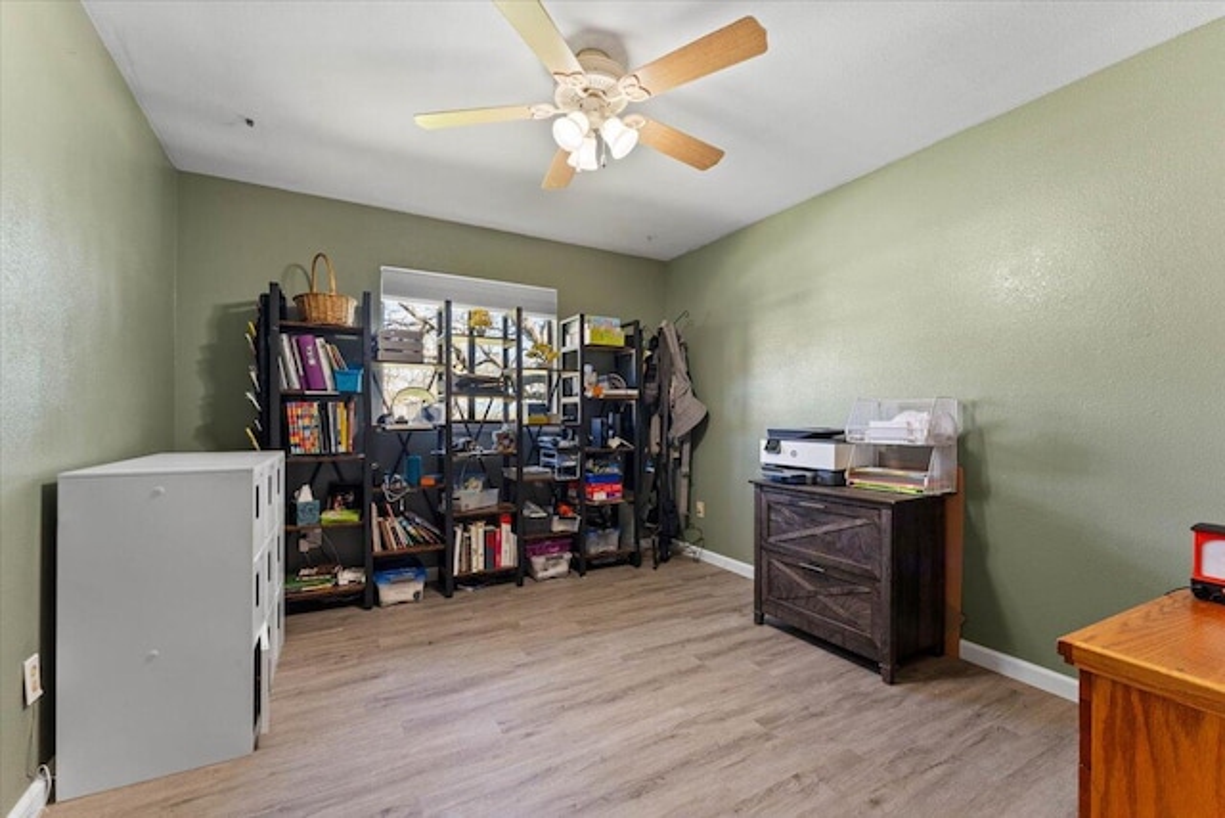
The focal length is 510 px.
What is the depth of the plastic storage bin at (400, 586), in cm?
311.9
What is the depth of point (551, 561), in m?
3.621
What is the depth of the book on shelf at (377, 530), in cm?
315.4
